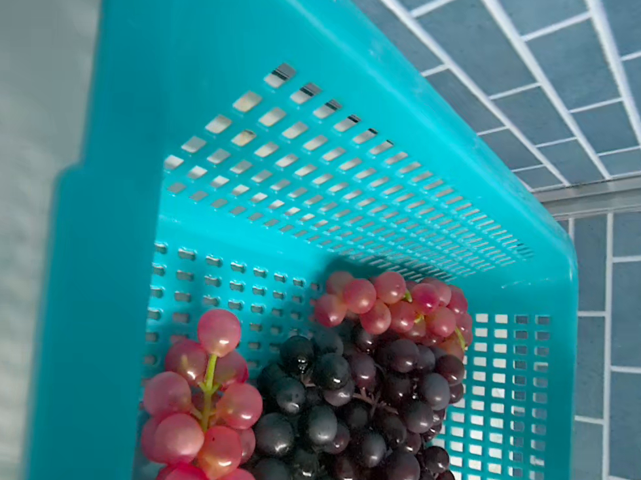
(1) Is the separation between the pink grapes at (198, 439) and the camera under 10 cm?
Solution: no
